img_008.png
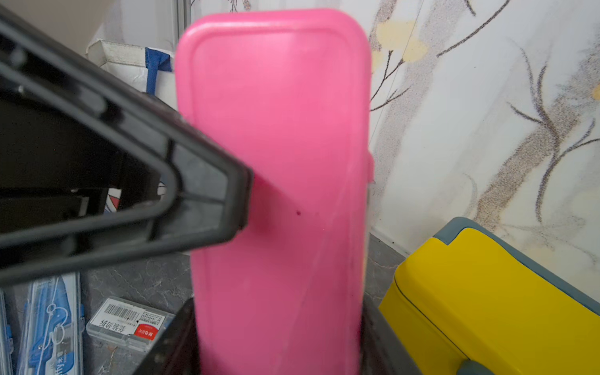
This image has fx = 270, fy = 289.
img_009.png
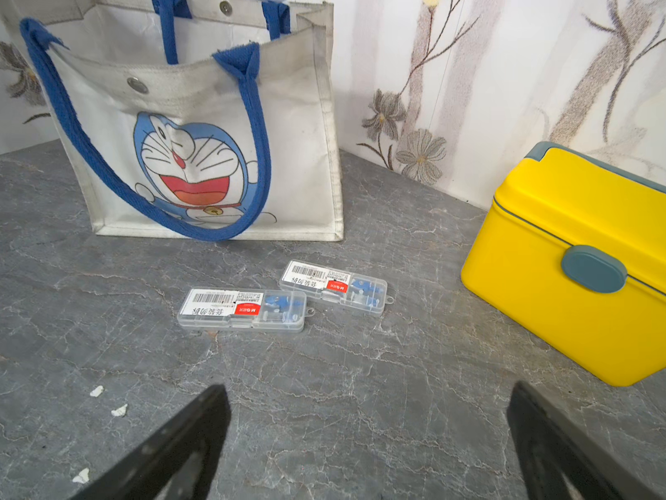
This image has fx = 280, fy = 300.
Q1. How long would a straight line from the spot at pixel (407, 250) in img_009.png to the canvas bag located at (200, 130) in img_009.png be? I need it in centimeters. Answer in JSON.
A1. {"result_cm": 28.6}

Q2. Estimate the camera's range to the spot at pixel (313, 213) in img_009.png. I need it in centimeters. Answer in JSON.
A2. {"result_cm": 37.8}

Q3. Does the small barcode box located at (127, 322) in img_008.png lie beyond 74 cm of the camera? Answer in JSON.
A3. {"result": false}

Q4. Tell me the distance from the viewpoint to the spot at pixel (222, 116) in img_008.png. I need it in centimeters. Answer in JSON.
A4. {"result_cm": 6.4}

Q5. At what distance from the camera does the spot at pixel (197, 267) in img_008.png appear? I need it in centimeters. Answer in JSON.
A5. {"result_cm": 7.4}

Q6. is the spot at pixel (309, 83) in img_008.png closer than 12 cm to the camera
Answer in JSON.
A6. {"result": true}

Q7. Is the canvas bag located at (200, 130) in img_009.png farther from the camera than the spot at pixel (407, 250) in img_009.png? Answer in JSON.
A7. {"result": false}

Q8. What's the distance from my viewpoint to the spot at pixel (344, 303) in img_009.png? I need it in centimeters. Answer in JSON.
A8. {"result_cm": 32.6}

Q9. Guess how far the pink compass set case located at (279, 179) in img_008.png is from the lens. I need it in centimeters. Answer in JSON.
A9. {"result_cm": 6.9}

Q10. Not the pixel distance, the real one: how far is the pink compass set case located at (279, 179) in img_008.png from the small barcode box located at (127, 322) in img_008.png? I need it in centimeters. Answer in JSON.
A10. {"result_cm": 34.1}

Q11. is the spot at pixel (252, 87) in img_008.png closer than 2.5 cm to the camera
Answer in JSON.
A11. {"result": false}

